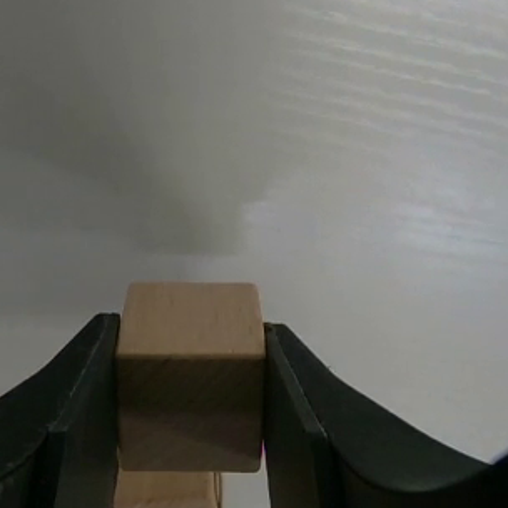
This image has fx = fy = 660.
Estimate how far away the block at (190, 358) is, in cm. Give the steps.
Physical size ≈ 3.8 cm
Edges: (189, 469), (192, 282)
Apparent size = sqrt((192 - 189)^2 + (469 - 282)^2) = 187 px
Distance from the camera = focal length * physical size / apparent size = 660 * 3.8 / 187 = 13.4 cm
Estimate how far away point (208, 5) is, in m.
0.148
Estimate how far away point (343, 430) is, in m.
0.082
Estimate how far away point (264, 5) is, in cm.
14.8
